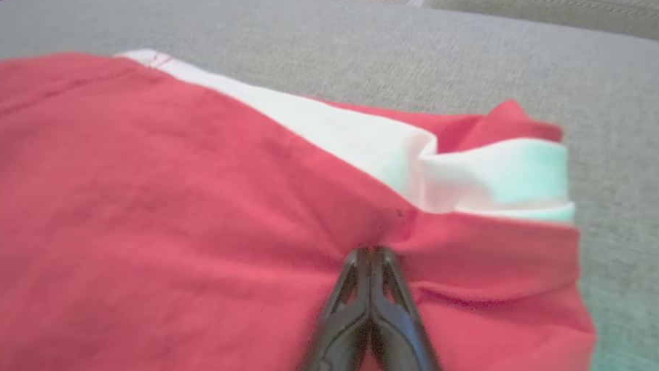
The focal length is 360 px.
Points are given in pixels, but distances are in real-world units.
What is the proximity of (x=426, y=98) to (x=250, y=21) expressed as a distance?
0.140 meters

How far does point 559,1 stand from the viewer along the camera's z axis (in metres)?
0.339

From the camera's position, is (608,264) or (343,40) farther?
(343,40)

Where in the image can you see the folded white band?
(351, 143)

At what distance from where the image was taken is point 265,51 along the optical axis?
20.6cm

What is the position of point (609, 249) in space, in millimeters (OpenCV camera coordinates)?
(80, 18, 94)

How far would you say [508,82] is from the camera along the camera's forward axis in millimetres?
158

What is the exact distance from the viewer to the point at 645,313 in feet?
0.264

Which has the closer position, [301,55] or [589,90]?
[589,90]

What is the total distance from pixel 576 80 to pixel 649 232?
0.085m

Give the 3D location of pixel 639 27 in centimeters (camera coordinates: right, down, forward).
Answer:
(28.1, -14.5, 31.1)

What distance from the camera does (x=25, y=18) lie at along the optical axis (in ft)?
1.043

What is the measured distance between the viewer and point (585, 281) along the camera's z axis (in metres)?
0.088

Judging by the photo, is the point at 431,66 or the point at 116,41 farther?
the point at 116,41

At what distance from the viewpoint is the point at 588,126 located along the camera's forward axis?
131 millimetres

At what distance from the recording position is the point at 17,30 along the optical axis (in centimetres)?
29.7

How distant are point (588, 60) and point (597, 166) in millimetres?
79

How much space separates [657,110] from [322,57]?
0.151 m

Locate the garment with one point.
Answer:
[119,230]
